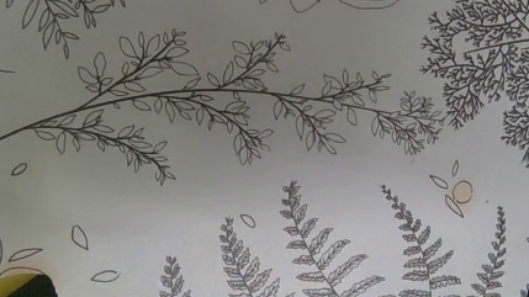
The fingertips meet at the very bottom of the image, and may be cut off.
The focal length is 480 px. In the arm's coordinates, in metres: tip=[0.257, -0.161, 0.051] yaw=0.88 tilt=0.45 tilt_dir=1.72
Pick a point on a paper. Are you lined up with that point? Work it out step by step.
Paper: at (286, 85)
Where the gripper would land: (245, 226)
Offset right in the picture ≈ 0.011 m
Offset up in the picture ≈ 0.038 m
Picture right, in the arm's axes = (cos(yaw), sin(yaw)) = (cos(0.88), sin(0.88)) = (0.637, 0.771)
Picture up, in the arm's axes = (-sin(yaw), cos(yaw)) = (-0.771, 0.637)
Move = offset right · picture right + offset up · picture up = 0.011 · (0.637, 0.771) + 0.038 · (-0.771, 0.637) = (-0.022, 0.033) m
Goal = tip + move = (0.257, -0.161) + (-0.022, 0.033) = (0.235, -0.128) m
Length of the move = √((-0.022)² + 0.033²) = 0.040 m
Lined up (within 0.02 m)? 0.040 ≥ 0.02, so no
